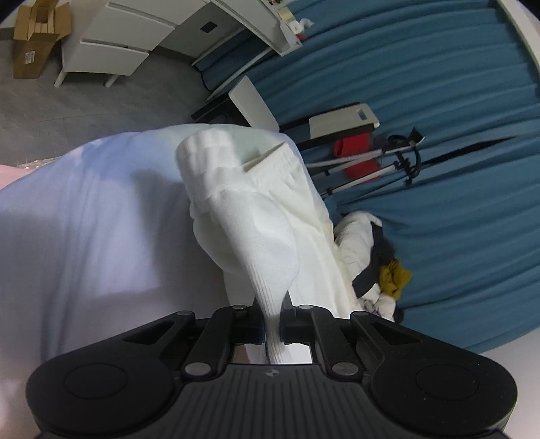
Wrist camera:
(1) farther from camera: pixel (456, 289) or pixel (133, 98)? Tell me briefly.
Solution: Between pixel (456, 289) and pixel (133, 98), the greater distance from the camera belongs to pixel (456, 289).
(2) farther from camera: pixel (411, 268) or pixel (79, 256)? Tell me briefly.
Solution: Between pixel (411, 268) and pixel (79, 256), the greater distance from the camera belongs to pixel (411, 268).
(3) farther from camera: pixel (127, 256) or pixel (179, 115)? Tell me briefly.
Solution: Between pixel (127, 256) and pixel (179, 115), the greater distance from the camera belongs to pixel (179, 115).
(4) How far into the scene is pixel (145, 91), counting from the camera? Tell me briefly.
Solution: From the lens, pixel (145, 91) is about 111.2 cm away.
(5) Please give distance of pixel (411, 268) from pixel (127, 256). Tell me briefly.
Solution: The vector from pixel (411, 268) to pixel (127, 256) has a length of 190.7 cm.
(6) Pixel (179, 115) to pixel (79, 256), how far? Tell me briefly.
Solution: In the real scene, pixel (179, 115) and pixel (79, 256) are separated by 147.2 cm, point to point.
